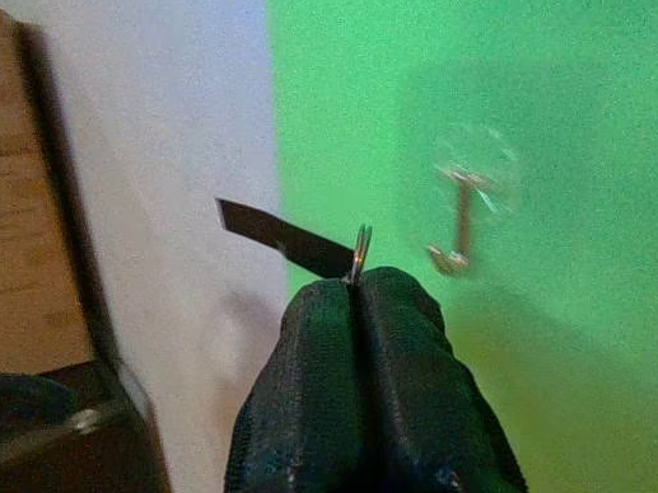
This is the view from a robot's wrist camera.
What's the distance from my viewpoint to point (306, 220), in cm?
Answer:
approx. 19.8 cm
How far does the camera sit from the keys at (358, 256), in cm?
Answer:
approx. 12.6 cm
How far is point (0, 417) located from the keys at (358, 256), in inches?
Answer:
approx. 6.4 in
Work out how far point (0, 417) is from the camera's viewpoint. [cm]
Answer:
approx. 19.3 cm
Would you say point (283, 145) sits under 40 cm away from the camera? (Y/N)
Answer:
Y
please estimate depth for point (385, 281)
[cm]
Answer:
approx. 9.8 cm
